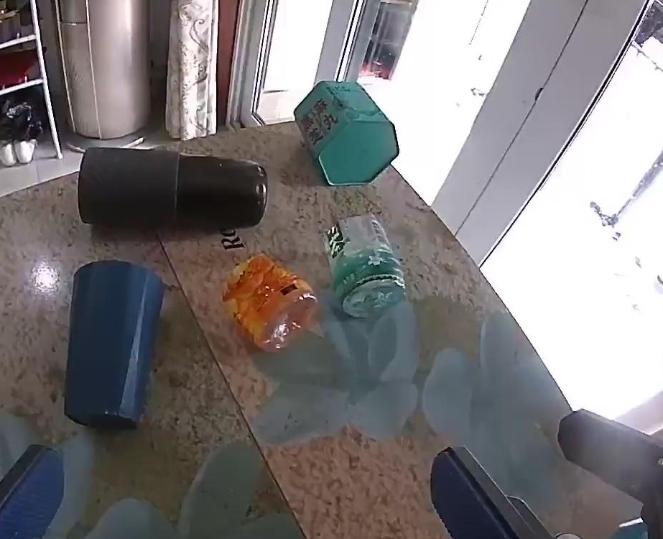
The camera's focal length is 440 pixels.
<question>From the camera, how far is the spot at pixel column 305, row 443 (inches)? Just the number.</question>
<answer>13.2</answer>
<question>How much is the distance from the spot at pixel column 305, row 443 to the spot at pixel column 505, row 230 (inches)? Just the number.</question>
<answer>26.2</answer>
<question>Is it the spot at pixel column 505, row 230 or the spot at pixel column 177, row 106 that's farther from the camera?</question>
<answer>spot at pixel column 177, row 106</answer>
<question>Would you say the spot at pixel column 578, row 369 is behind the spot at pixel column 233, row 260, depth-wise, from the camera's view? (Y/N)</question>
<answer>Y</answer>
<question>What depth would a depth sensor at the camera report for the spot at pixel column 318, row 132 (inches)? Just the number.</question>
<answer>19.2</answer>
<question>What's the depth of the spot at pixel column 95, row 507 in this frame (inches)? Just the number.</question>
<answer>10.1</answer>
